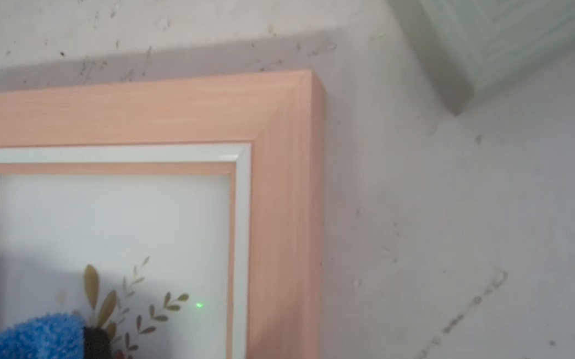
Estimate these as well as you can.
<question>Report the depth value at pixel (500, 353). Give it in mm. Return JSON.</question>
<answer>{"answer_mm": 96}</answer>
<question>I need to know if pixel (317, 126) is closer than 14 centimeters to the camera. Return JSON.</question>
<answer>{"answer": true}</answer>
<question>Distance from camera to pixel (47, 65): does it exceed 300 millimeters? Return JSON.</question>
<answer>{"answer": false}</answer>
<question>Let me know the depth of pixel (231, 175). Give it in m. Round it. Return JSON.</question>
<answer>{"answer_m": 0.11}</answer>
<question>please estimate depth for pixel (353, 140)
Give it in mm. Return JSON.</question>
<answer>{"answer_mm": 108}</answer>
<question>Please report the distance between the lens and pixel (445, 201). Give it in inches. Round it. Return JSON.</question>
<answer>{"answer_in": 4}</answer>
